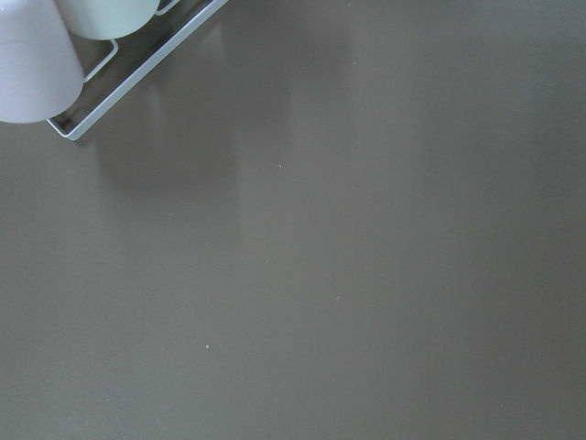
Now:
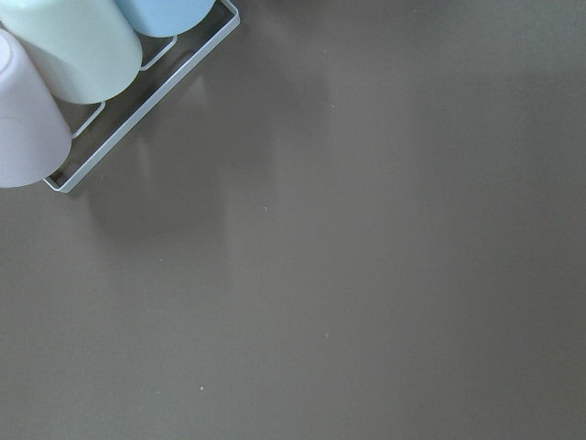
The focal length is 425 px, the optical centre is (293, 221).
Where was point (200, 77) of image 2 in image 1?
[218, 26]
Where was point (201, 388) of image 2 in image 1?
[207, 346]
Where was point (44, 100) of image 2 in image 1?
[57, 30]
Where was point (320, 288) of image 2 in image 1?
[332, 250]
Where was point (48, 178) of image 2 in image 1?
[55, 121]
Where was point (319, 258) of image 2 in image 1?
[332, 220]
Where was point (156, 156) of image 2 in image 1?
[168, 106]
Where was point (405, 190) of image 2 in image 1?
[425, 154]
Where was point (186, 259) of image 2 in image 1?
[196, 215]
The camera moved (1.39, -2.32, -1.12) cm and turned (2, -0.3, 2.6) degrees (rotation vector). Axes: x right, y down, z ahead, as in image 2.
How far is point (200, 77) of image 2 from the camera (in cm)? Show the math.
Same point in image 1: (218, 26)
Lens distortion: small
With the camera's turn undone = (218, 26) rotated by (-2, 0.3, -2.6) degrees = (213, 47)
Shift in y = 47 - 77 = -30 px
Pixels from centre = 47 - 221 = -174 px
Depth = (focal length * move down - pixels from centre * move ahead) / shift = (425 * (-2.32) - (-174) * (-1.12)) / (-30) = (-986 - 194.88) / (-30) = -1180.88 / (-30) = 39.4 cm
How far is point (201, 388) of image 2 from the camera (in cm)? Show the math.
Same point in image 1: (207, 346)
Lens distortion: small
With the camera's turn undone = (207, 346) rotated by (-2, 0.3, -2.6) degrees = (215, 366)
Shift in y = 366 - 388 = -22 px
Pixels from centre = 366 - 221 = 145 px
Depth = (focal length * move down - pixels from centre * move ahead) / shift = (425 * (-2.32) - 145 * (-1.12)) / (-22) = (-986 - (-162.4)) / (-22) = -823.6 / (-22) = 37.4 cm
